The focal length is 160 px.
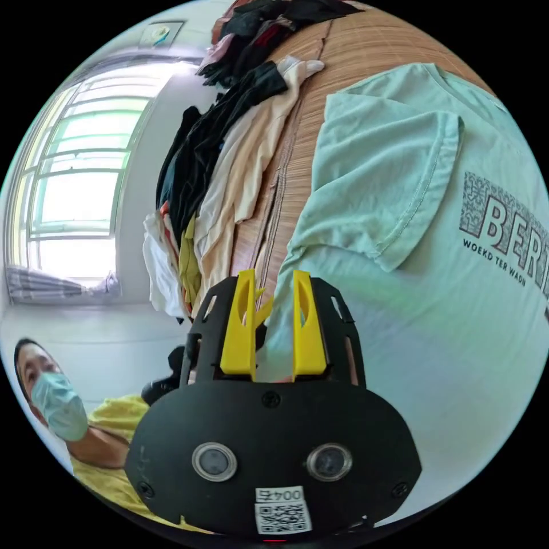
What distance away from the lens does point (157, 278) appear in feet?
1.826

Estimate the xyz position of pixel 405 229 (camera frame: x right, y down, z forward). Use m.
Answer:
(0.116, -0.044, 0.111)

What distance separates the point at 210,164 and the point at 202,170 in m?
0.032

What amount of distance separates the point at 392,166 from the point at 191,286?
0.569 m

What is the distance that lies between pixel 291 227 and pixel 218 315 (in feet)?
0.564

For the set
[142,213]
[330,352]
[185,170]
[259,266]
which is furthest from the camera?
[142,213]

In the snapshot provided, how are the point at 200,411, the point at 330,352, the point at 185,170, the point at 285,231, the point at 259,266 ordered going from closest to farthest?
the point at 200,411 → the point at 330,352 → the point at 285,231 → the point at 259,266 → the point at 185,170

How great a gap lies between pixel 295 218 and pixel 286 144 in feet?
0.475

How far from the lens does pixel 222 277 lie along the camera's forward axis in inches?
14.66

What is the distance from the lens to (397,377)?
11.1cm

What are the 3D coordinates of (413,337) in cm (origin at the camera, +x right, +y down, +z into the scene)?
(12.4, 5.3, 10.6)

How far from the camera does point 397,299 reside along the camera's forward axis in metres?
0.120

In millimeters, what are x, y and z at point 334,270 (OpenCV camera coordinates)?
(64, -9, 167)

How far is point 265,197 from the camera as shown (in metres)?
0.260

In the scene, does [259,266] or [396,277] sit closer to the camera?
[396,277]

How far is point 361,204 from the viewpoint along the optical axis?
0.139 m

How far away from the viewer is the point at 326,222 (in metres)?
0.169

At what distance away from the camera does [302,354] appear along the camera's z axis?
0.064 metres

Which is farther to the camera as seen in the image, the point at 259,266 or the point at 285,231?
the point at 259,266

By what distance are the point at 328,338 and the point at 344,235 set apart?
4.83 inches

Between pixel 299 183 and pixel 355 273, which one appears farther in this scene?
pixel 299 183

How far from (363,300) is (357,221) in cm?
8.1

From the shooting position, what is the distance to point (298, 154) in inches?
7.81
